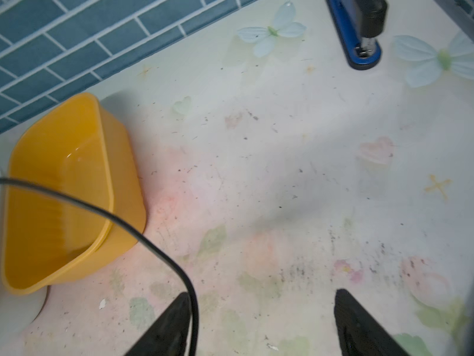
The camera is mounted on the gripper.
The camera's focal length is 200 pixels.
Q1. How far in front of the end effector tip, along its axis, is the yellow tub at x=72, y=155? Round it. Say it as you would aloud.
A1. eleven inches

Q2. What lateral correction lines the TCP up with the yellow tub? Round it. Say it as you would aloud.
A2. left: thirteen inches

